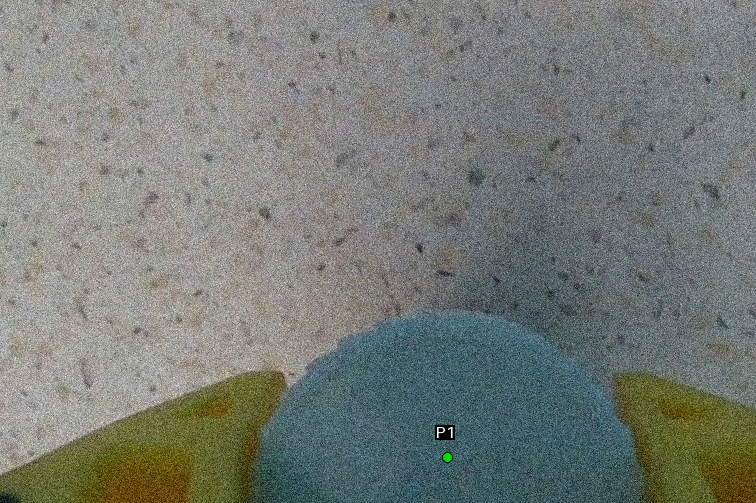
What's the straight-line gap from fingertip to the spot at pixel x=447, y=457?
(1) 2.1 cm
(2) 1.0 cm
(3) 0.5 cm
(1) 2.1 cm
